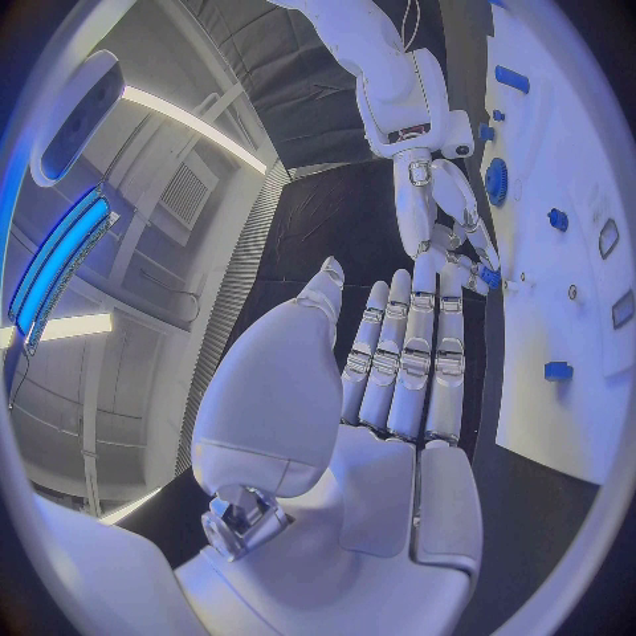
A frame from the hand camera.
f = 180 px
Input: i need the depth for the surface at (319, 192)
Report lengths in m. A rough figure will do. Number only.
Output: 1.17
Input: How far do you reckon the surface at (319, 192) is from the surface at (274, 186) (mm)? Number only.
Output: 762
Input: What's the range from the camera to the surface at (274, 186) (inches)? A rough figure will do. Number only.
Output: 64
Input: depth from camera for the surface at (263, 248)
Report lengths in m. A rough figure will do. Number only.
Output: 1.37
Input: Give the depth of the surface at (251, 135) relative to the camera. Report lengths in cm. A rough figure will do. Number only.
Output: 196
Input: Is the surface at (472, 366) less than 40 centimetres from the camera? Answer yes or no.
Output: no
